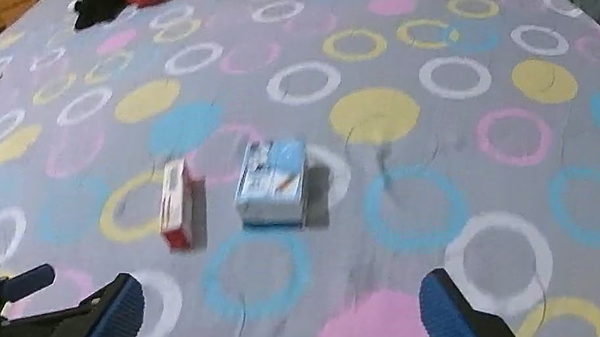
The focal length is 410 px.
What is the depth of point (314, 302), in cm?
33.2
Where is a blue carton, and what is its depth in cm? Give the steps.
Position in the image: (271, 186)
Edge pixels: (238, 182), (305, 182)
Apparent size = 305 − 238 = 67 px
Physical size ≈ 6.5 cm
Distance = focal length × physical size / apparent size = 410 × 6.5 / 67 = 39.8 cm
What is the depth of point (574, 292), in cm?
28.0
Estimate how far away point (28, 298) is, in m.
0.373
